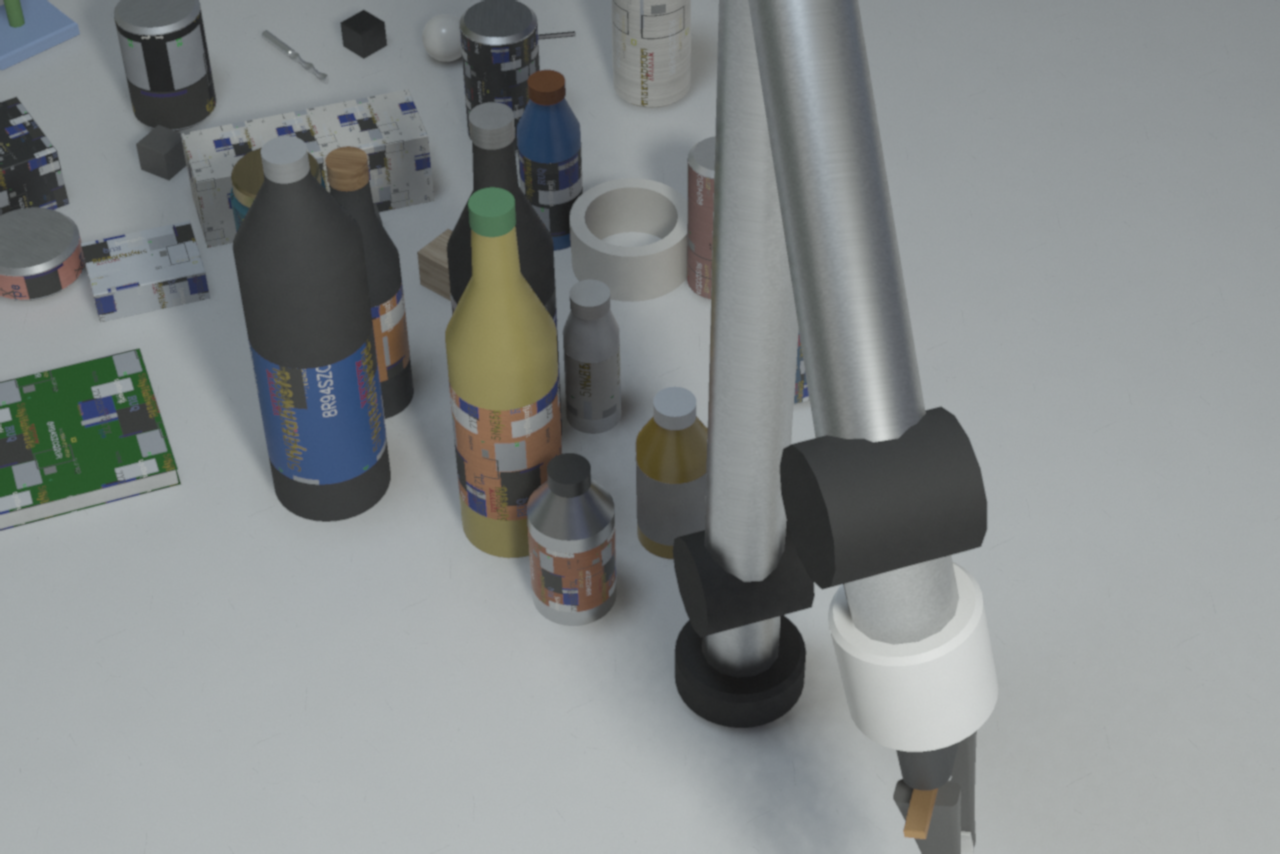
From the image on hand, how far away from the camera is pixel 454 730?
5.152 ft

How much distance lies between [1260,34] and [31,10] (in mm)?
1138

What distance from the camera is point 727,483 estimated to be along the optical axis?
1.426 meters

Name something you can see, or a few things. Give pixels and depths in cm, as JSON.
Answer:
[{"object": "bottle", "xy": [312, 342], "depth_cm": 158.4}]

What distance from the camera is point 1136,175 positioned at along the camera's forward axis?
198.9 centimetres

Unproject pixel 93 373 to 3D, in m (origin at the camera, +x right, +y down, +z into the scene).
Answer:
(-0.425, -0.042, 1.800)

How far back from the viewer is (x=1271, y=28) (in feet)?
7.025

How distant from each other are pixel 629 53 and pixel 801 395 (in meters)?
0.408

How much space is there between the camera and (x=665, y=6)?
1983 mm

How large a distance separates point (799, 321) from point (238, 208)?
801 mm

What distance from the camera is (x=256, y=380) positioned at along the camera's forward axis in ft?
5.389

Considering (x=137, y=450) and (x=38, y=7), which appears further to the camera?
(x=38, y=7)

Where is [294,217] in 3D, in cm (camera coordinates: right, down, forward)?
(-22.9, -13.9, 153.3)

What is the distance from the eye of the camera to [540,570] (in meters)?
1.607

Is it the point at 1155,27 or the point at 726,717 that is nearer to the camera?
the point at 726,717

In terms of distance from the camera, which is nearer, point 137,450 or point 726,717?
point 726,717

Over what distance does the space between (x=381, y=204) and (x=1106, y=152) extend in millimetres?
628

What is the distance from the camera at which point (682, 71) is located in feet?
6.708
